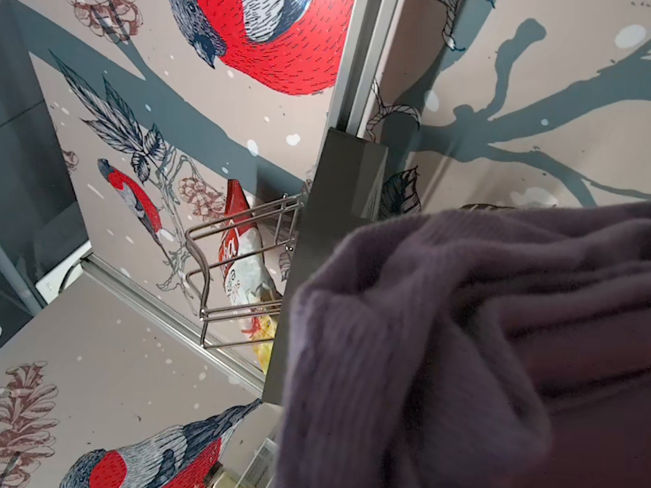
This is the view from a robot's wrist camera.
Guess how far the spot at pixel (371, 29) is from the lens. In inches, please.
Close to 13 in.
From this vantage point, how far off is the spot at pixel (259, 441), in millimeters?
Depth: 1059 mm.
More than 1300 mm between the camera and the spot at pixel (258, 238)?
no
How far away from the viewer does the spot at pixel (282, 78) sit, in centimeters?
51 cm.
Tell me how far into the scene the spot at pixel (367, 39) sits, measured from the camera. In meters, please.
0.35 m, roughly.
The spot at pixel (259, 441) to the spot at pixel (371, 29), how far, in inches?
It's about 36 in.
